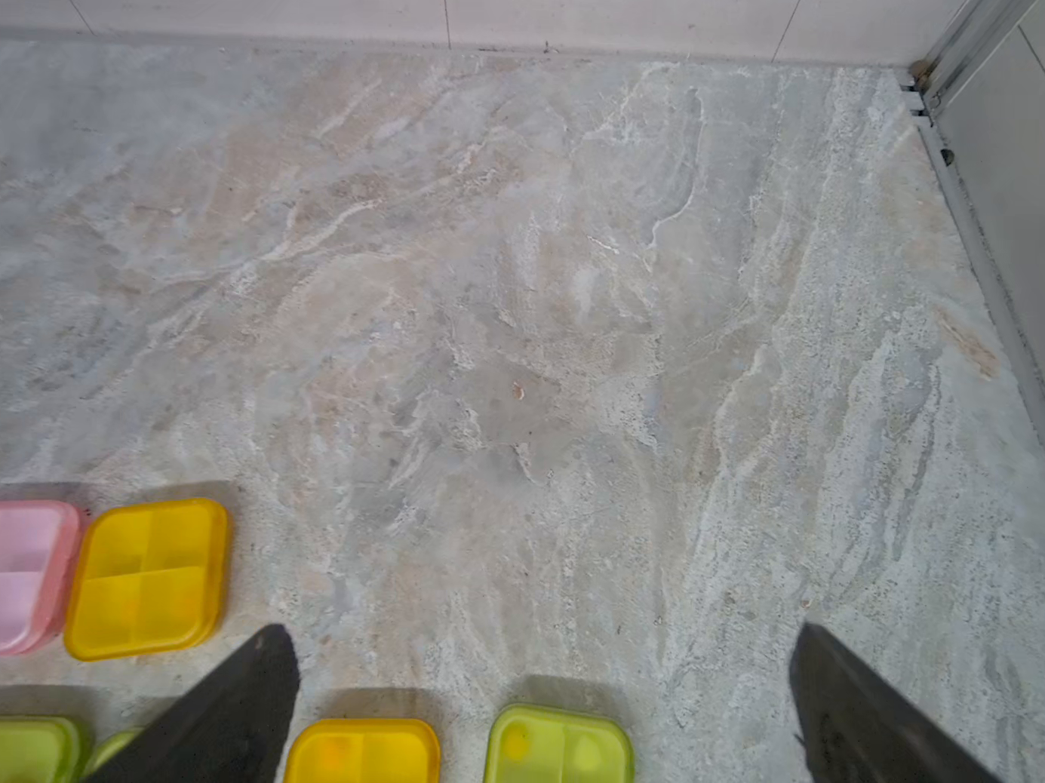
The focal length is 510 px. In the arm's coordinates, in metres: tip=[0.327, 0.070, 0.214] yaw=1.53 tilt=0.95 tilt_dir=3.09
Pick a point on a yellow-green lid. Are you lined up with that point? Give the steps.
Yellow-green lid: pixel (548, 747)
Going straight down, the gripper lands at: (528, 647)
Gap right in the image: about 0.010 m
Gap up in the image: about -0.040 m
Image right, in the arm's axes = (cos(yaw), sin(yaw)) = (cos(1.53), sin(1.53)) = (0.041, 0.999)
Image up, in the arm's axes = (-sin(yaw), cos(yaw)) = (-0.999, 0.041)
Move = gap right * image right + gap up * image up = 0.010 * (0.041, 0.999) + (-0.040) * (-0.999, 0.041) = (0.040, 0.008) m
Goal = tip + move = (0.327, 0.070) + (0.040, 0.008) = (0.367, 0.078) m
Distance to move = sqrt(0.040^2 + 0.008^2) = 0.041 m
Lined up (within 0.02 m)? 0.041 >= 0.02, so no
